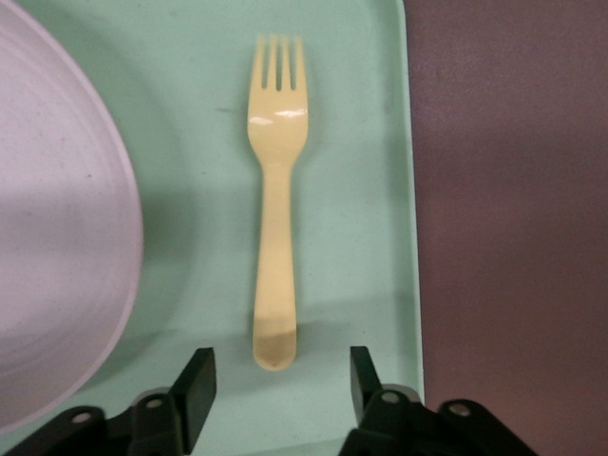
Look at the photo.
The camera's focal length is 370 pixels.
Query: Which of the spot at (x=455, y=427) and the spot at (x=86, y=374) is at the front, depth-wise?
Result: The spot at (x=455, y=427)
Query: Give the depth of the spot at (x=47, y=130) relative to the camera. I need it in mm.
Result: 154 millimetres
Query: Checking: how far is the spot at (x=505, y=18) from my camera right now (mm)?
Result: 160 millimetres
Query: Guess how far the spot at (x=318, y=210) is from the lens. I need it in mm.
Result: 174 millimetres
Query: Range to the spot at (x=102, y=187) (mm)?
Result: 161 millimetres
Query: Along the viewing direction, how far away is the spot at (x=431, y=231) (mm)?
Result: 178 millimetres
